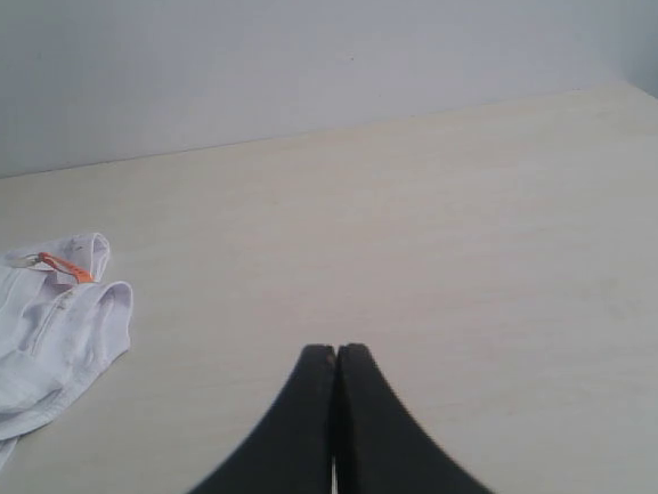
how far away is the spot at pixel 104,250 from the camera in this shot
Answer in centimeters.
48.0

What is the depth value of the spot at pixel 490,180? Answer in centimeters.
50.7

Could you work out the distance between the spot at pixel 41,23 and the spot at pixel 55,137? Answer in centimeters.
12.4

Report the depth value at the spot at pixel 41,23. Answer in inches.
21.0

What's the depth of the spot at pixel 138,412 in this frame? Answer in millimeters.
344

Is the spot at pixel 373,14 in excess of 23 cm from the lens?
yes

